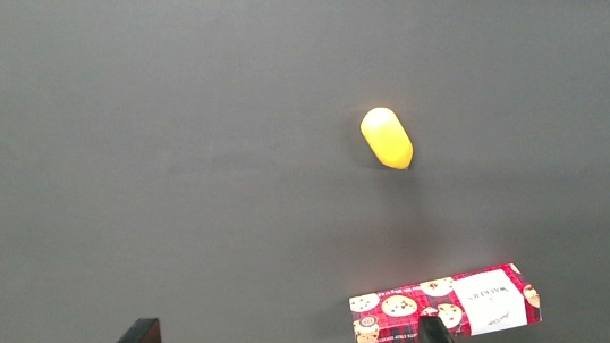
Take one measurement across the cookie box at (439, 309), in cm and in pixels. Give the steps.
Actual size ~ 25.2 cm
Edge pixels: (354, 327), (535, 290)
Size in the image = sqrt((535 - 354)**2 + (327 - 290)**2) = 185 px
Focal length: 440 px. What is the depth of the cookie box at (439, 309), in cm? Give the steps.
Depth = focal length * actual size / size in the image = 440 * 25.2 / 185 = 59.9 cm
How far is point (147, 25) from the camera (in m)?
0.544
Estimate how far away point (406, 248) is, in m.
0.613
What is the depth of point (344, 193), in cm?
59.7
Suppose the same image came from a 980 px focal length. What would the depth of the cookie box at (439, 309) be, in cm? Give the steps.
Depth = focal length * actual size / size in the image = 980 * 25.2 / 185 = 133.5 cm
